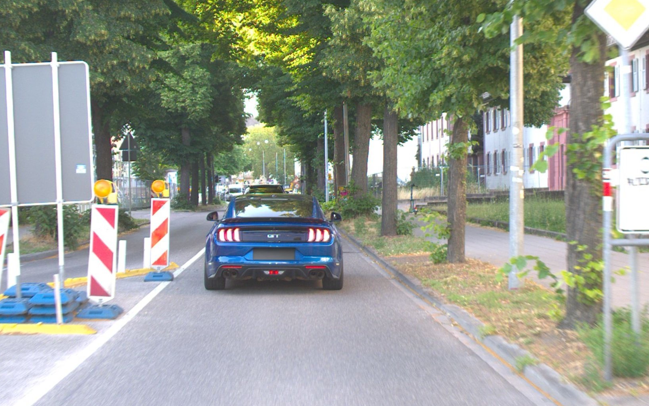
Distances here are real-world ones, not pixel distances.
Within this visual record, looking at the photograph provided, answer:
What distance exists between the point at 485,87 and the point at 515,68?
2.16ft

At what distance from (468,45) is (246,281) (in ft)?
16.5

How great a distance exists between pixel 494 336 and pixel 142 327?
383 cm

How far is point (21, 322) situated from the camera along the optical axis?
1466 cm

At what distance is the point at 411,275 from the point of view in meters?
21.4

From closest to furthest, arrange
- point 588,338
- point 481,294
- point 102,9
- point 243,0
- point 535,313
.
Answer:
1. point 588,338
2. point 535,313
3. point 481,294
4. point 102,9
5. point 243,0

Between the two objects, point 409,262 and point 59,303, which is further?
point 409,262

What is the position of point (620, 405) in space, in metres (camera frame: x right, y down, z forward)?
(1.94, 1.32, 8.90)

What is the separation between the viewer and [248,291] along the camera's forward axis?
1862 centimetres

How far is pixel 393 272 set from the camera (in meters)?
22.6

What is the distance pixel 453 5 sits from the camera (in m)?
20.7

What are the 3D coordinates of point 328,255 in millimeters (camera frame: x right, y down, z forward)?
(58, 679, 17583)

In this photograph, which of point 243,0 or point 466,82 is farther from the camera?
point 243,0

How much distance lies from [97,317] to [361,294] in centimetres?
446

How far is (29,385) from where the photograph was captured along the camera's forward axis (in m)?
10.3

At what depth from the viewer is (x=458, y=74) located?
2113 centimetres

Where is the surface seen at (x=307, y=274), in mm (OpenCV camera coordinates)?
(-219, 920, 17538)

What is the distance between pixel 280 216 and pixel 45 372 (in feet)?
23.5

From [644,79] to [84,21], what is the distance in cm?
3175

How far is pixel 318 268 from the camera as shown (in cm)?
1741

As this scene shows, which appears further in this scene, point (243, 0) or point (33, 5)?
point (243, 0)

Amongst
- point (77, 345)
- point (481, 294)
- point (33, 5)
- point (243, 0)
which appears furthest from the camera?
point (243, 0)

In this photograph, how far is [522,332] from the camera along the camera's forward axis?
12608 millimetres
